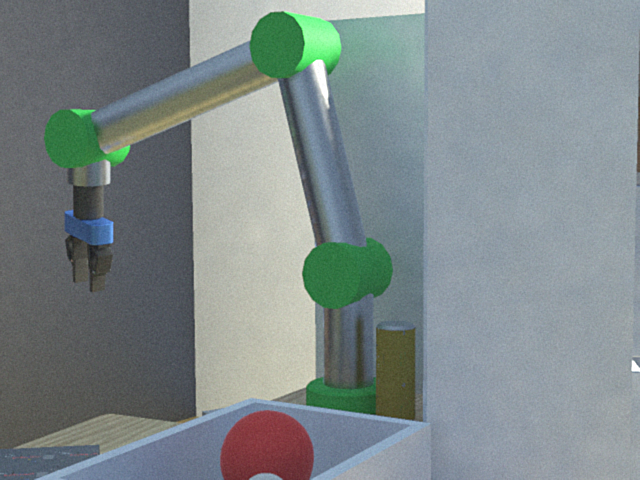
larger camera distance the surface at (106, 478) or the can at pixel (395, 369)	The can at pixel (395, 369).
the surface at (96, 453) depth	1.0 m.
the surface at (322, 257) depth estimate	1.5 m.
depth of the surface at (497, 479)	1.0 m.
the surface at (328, 430) observed depth	1.0 m.
the surface at (284, 350) depth from viewpoint	4.6 m.
the surface at (129, 228) depth from viewpoint	4.5 m.
